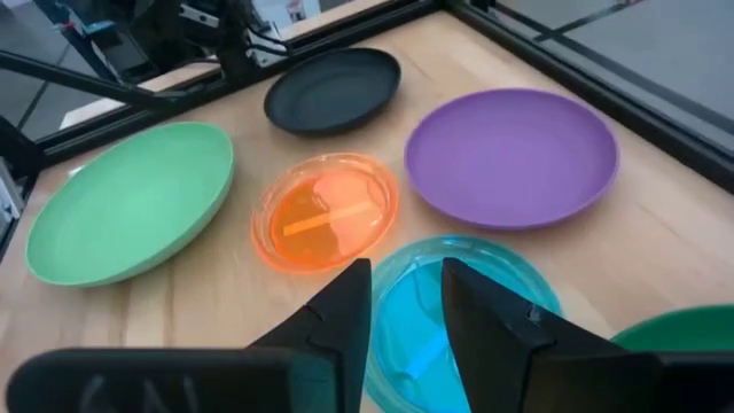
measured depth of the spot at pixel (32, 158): 22.7 inches
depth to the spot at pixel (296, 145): 19.1 inches
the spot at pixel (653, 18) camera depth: 84.2 inches
